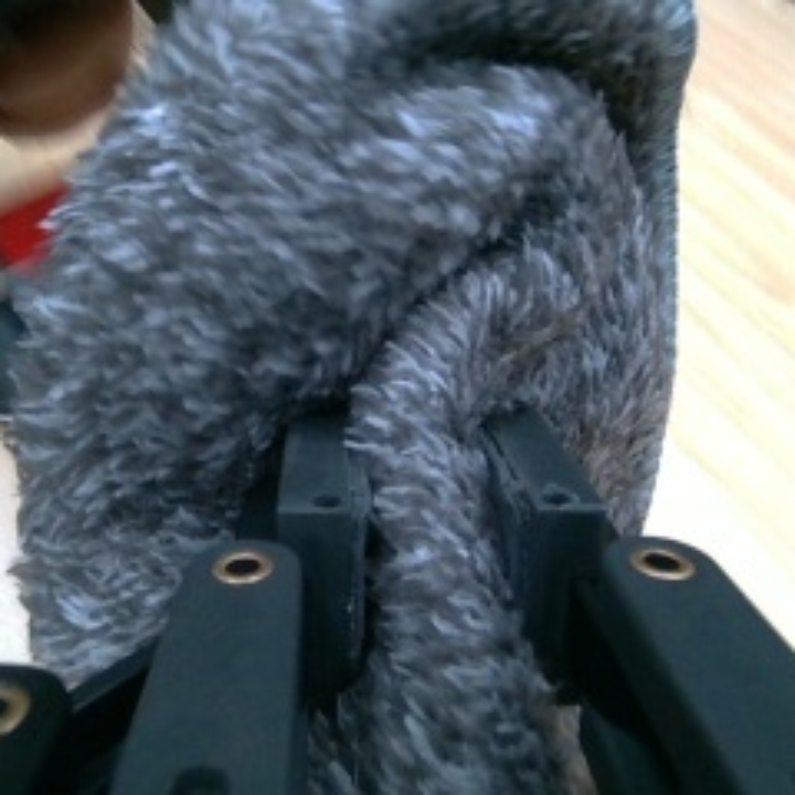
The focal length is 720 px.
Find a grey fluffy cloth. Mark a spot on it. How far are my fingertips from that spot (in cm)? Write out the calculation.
Where the fingertips would meet: at (403, 452), depth ~ 11.2 cm
Grey fluffy cloth: at (366, 220), depth ~ 7.7 cm
Forward = object depth - fingertip depth = 7.7 - 11.2 = -3.5 cm
Right of the fingertips ~ -0.7 cm
Down from the fingertips ~ -2.7 cm
Total distance = sqrt(forward**2 + right**2 + down**2) = sqrt((-3.5)**2 + (-0.7)**2 + (-2.7)**2) = 4.5 cm
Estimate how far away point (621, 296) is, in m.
0.092
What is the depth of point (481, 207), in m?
0.078
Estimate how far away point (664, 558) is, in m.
0.072
